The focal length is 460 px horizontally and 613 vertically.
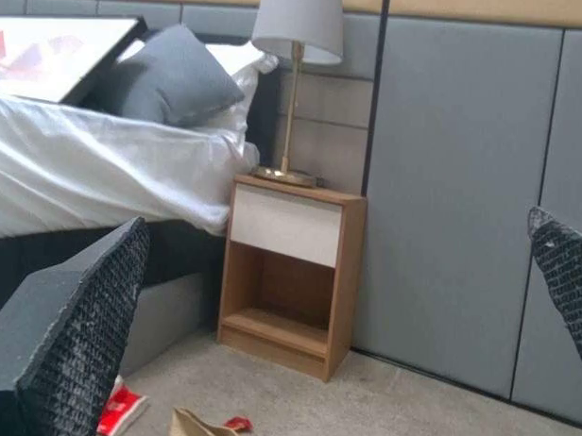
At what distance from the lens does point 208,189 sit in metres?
1.418

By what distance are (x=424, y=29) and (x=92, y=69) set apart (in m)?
1.005

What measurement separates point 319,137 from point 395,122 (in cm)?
28.3

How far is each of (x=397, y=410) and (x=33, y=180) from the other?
100.7cm

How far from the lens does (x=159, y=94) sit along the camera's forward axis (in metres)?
1.392

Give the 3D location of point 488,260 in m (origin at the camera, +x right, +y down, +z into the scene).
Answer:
(0.606, 0.099, 1.392)

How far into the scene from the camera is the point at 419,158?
4.840 ft

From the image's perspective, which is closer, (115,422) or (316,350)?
(115,422)

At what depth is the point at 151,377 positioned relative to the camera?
4.137 feet

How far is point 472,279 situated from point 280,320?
2.109 feet

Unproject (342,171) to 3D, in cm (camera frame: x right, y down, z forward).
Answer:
(18.3, -12.4, 162.3)

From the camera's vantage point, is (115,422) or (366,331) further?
(366,331)

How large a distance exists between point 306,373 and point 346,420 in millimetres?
242

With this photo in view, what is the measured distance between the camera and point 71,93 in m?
1.248

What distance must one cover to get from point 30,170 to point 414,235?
109.0 centimetres

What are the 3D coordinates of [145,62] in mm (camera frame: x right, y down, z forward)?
(-454, -364, 1441)

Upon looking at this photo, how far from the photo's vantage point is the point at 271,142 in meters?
1.750

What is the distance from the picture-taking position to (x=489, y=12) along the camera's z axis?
141.4 centimetres

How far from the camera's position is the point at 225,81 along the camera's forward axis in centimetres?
149.9

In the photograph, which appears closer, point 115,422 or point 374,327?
point 115,422

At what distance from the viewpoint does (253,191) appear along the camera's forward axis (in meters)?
1.436
